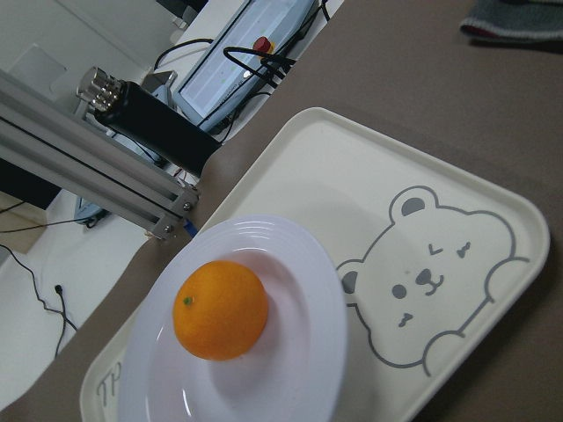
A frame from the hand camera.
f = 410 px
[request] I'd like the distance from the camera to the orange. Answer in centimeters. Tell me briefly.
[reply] Roughly 27.4 cm from the viewpoint.
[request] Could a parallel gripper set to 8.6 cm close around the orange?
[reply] yes
